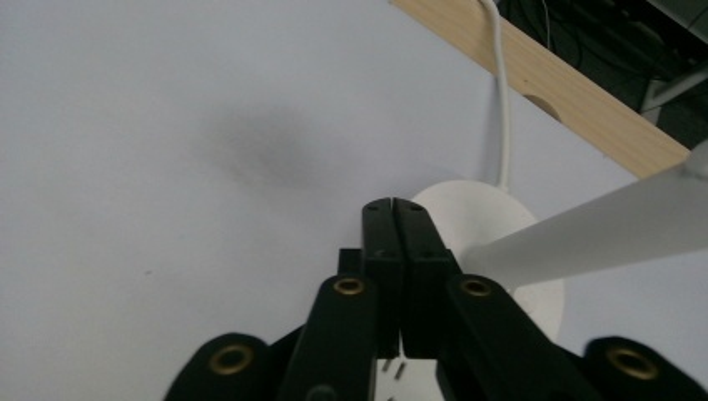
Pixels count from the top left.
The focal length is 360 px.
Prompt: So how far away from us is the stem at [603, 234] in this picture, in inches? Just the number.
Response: 4.4

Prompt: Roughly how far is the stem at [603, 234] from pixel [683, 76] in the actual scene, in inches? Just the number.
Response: 64.2

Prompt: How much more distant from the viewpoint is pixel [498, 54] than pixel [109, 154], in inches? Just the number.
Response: 3.8

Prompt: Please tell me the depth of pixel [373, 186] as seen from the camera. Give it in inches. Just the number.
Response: 8.5

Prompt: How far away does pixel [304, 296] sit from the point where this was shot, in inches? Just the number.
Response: 7.3

